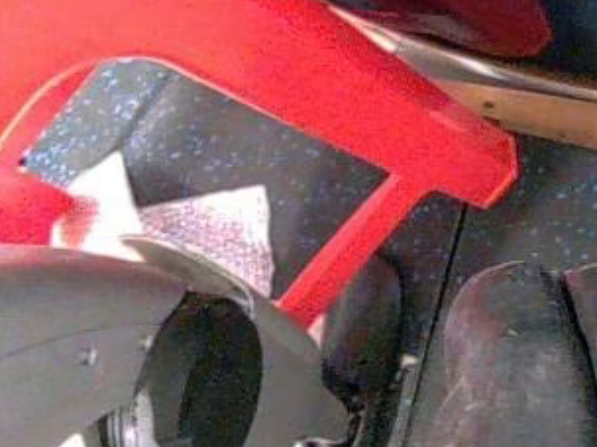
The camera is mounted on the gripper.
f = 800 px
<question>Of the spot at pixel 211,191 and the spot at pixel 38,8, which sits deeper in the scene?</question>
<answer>The spot at pixel 211,191 is deeper.</answer>
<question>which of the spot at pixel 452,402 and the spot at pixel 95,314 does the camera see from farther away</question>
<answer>The spot at pixel 95,314 sits farther back.</answer>
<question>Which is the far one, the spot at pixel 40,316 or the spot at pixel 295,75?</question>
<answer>The spot at pixel 295,75 is further away.</answer>
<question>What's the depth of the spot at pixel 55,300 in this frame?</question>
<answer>25.0 cm from the camera.</answer>
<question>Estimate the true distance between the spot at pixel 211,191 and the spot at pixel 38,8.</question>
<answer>48.3 cm or so.</answer>
